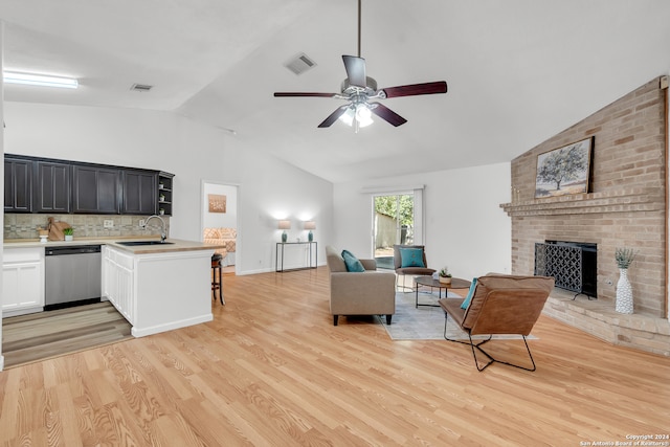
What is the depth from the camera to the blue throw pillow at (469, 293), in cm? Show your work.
Opposite edges: (477, 278), (463, 309)
Real span across the view ≈ 31.8 cm
Apparent span = √((477 − 463)² + (309 − 278)²) = 34 px
Focal length ≈ 300 px
Distance from the camera = focal length × real span ÷ apparent span = 300 × 31.8 ÷ 34 = 280.6 cm
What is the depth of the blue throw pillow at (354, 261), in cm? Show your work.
Opposite edges: (346, 249), (356, 272)
Real span across the view ≈ 30.7 cm
Apparent span = √((356 − 346)² + (272 − 249)²) = 25 px
Distance from the camera = focal length × real span ÷ apparent span = 300 × 30.7 ÷ 25 = 368.4 cm
